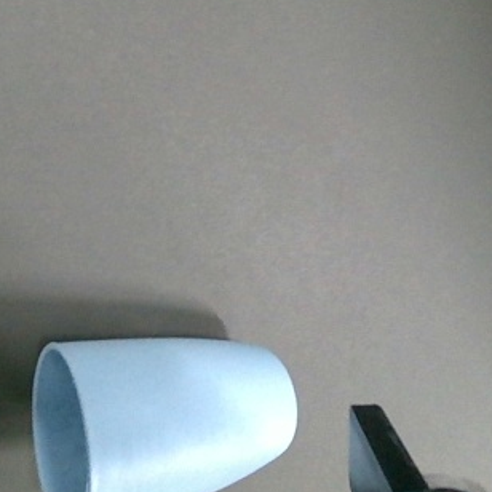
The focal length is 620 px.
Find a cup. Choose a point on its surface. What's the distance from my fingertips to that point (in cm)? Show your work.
Where the fingertips would meet: at (170, 447), depth: about 16.4 cm
Cup: at (165, 430), depth: about 24.2 cm
Forward = object depth - fingertip depth = 24.2 - 16.4 = 7.8 cm
Right of the fingertips: about -0.7 cm
Down from the fingertips: about 2.3 cm
Straight-line distance = sqrt(forward^2 + right^2 + down^2) = sqrt(7.8^2 + (-0.7)^2 + 2.3^2) = 8.2 cm
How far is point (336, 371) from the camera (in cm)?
36.6
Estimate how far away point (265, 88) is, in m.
0.292
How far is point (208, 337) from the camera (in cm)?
32.0
